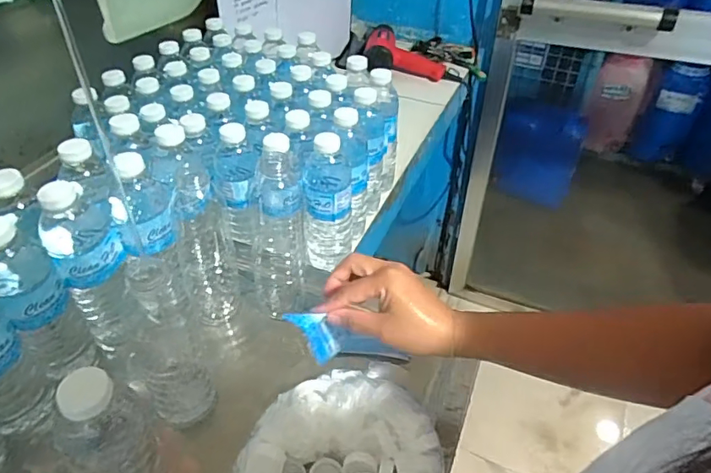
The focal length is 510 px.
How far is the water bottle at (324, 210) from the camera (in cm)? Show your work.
Edge pixels: (327, 131), (327, 272)
True span ≈ 18.4 cm
Span in the image = 272 - 131 = 141 px
Depth = focal length * true span / span in the image = 510 * 18.4 / 141 = 66.6 cm
